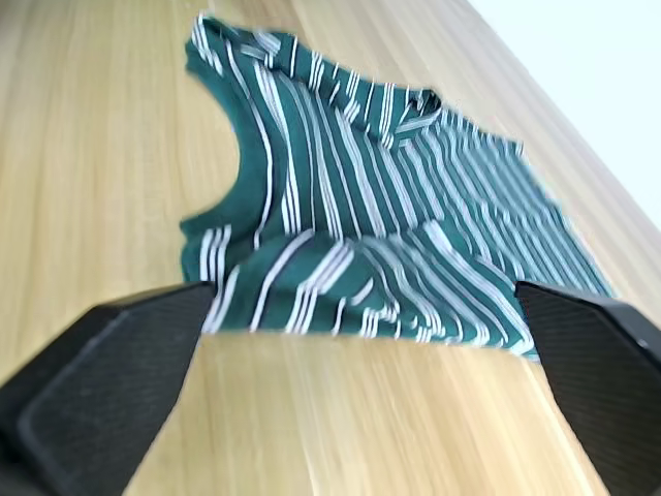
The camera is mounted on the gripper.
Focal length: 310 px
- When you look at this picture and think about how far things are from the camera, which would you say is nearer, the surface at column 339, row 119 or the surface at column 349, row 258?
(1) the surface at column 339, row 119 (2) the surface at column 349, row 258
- 2
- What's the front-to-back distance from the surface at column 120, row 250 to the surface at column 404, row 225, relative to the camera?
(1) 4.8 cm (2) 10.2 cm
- 2
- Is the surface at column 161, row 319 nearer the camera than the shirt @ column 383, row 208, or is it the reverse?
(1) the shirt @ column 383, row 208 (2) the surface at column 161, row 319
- 2
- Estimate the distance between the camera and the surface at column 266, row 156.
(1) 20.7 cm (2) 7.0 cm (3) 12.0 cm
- 1
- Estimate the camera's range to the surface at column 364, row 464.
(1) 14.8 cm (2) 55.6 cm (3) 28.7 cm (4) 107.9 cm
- 1
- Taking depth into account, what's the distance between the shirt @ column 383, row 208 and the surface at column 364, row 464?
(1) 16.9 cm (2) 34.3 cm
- 1
